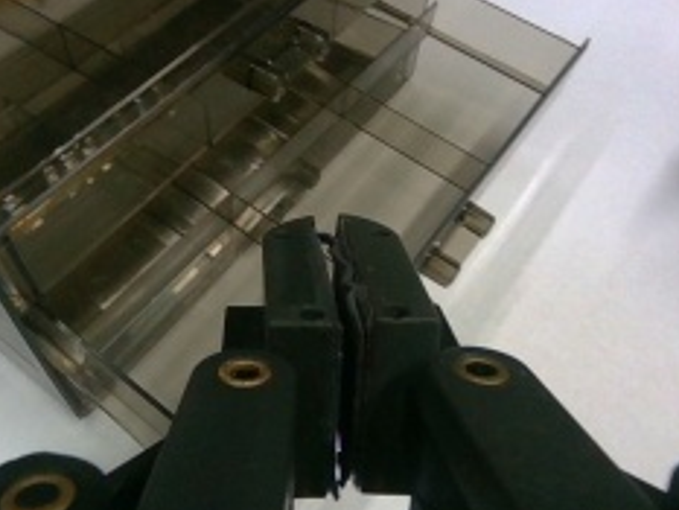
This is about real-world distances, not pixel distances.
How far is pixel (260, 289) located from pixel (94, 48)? The direct distance between pixel (260, 289) and pixel (94, 48) works out to 110mm.
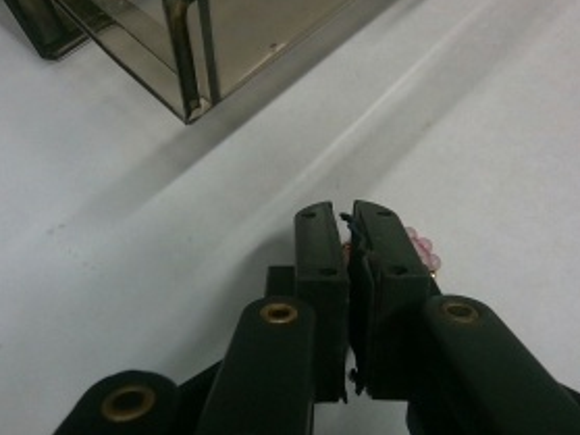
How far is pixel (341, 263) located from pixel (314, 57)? The direct distance between pixel (341, 263) and pixel (314, 57) works out to 85mm.
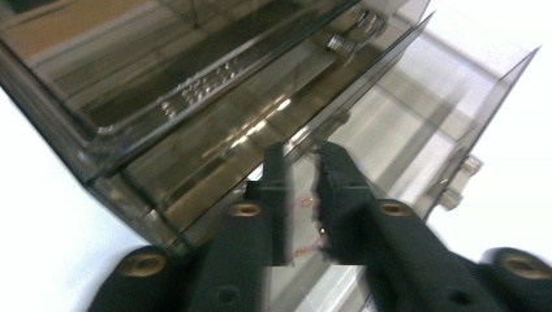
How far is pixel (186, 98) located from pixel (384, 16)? The direct distance between pixel (186, 98) and pixel (384, 16) works out to 106mm.
